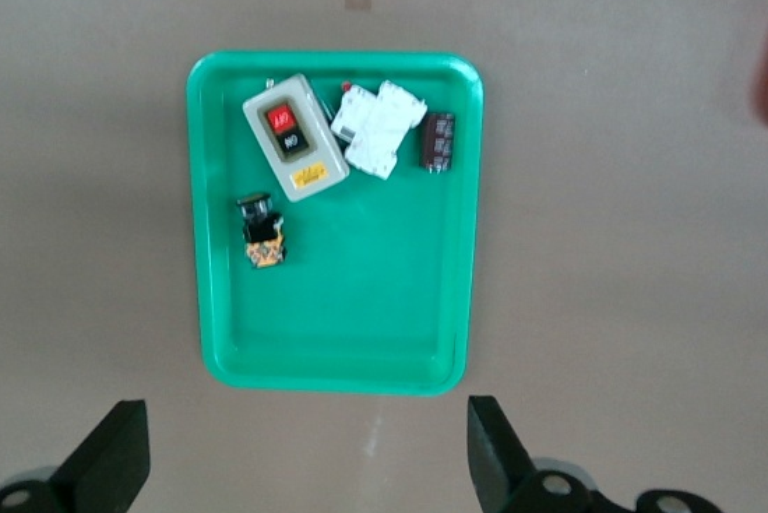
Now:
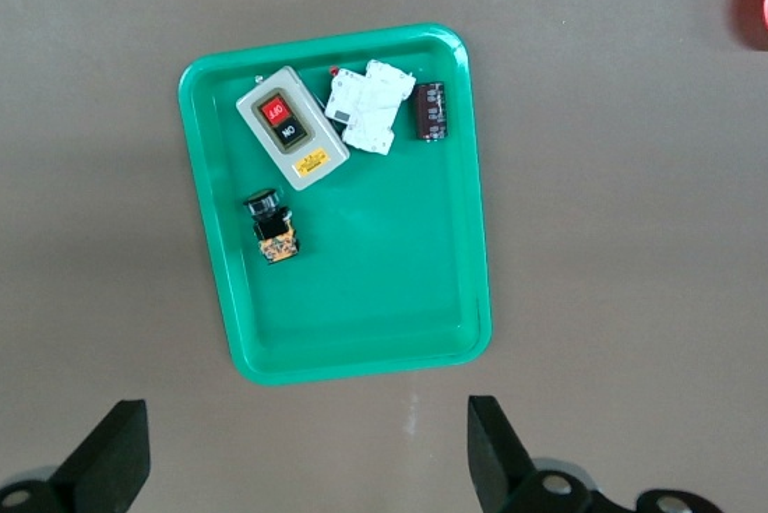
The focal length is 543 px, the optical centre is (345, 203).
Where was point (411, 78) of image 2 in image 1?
[422, 106]
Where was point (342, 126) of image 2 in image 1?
[346, 143]
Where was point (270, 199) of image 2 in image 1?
[263, 204]
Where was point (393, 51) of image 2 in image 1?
[409, 74]
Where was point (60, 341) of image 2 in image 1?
[35, 310]
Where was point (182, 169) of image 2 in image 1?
[180, 159]
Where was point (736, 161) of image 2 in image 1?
[738, 238]
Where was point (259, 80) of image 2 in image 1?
[269, 84]
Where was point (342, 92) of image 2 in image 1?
[351, 110]
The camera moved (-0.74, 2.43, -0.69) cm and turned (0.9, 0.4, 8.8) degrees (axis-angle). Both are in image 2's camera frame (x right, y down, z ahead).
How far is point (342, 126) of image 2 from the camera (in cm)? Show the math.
Same point in image 1: (346, 143)
Lens distortion: small
With the camera's turn undone = (346, 143) rotated by (-0.9, -0.4, -8.8) degrees = (334, 152)
Shift in y = 152 - 126 = 26 px
Pixels from centre = 152 - 203 = -51 px
Depth = (focal length * move down - pixels from centre * move ahead) / shift = (543 * 2.43 - (-51) * (-0.69)) / 26 = (1319.49 - 35.19) / 26 = 1284.3 / 26 = 49.4 cm
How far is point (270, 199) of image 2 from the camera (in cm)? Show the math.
Same point in image 1: (263, 204)
Lens distortion: small
With the camera's turn undone = (263, 204) rotated by (-0.9, -0.4, -8.8) degrees = (261, 225)
Shift in y = 225 - 199 = 26 px
Pixels from centre = 225 - 203 = 22 px
Depth = (focal length * move down - pixels from centre * move ahead) / shift = (543 * 2.43 - 22 * (-0.69)) / 26 = (1319.49 - (-15.18)) / 26 = 1334.67 / 26 = 51.3 cm
